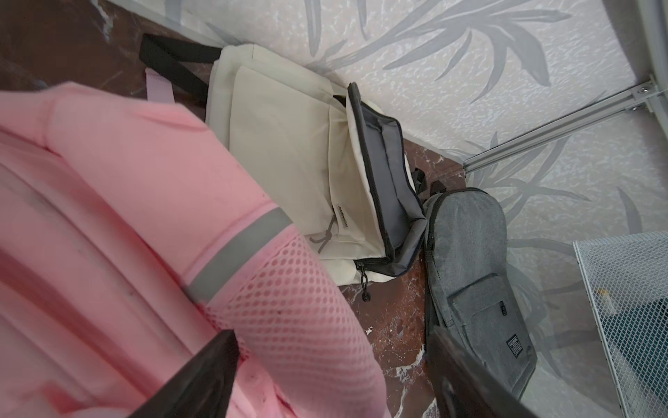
Question: Please say distance from gripper finger tip until the cream backpack at (x=289, y=163). [m] Leave out the unit.
Answer: 0.277

